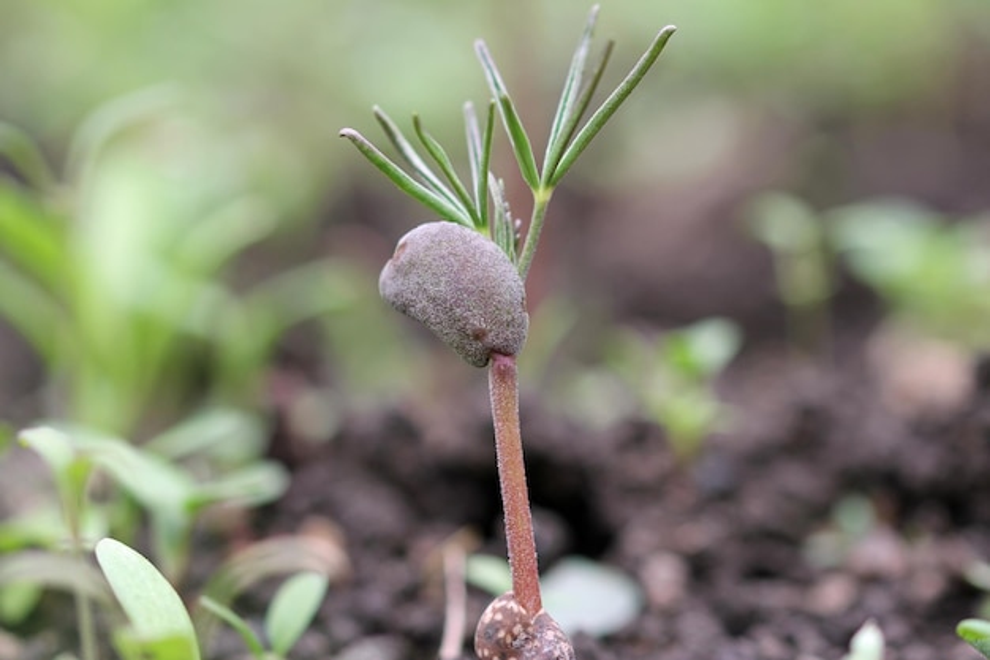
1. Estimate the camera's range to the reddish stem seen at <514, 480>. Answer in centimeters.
11cm
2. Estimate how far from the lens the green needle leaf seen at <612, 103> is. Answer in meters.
0.10m
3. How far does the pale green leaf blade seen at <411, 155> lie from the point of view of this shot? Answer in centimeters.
11cm
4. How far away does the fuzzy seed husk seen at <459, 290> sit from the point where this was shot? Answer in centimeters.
10cm
